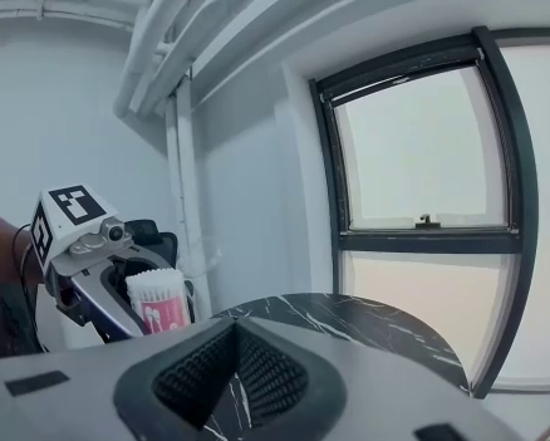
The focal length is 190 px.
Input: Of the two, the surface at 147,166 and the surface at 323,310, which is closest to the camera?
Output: the surface at 323,310
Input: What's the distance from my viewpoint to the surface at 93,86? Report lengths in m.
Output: about 0.837m
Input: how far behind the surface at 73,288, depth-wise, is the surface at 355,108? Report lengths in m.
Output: about 0.794m
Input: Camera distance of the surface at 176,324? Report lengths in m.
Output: about 0.140m
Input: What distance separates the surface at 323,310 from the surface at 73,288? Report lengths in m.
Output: about 0.721m
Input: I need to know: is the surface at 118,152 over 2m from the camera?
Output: no
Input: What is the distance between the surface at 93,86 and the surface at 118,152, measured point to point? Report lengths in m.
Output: about 0.589m
